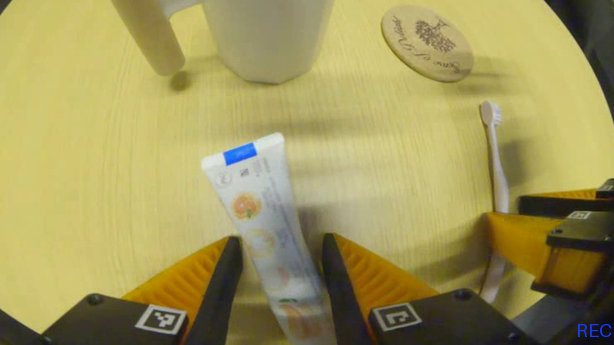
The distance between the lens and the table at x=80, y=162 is 13.7 cm.
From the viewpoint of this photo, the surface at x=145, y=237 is 13.6 cm away.
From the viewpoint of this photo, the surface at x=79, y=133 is 14.0 cm away.
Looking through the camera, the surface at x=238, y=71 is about 15.2 cm away.
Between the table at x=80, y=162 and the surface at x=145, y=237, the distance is 8.1 cm.
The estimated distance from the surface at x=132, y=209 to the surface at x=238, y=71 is 12.3 cm.
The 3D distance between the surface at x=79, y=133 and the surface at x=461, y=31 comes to 35.4 cm.
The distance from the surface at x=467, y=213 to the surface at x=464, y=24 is 20.7 cm.
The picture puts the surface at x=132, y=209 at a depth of 13.8 cm.
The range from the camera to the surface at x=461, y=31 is 18.8 cm.
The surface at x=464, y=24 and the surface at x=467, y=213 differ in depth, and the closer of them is the surface at x=467, y=213.
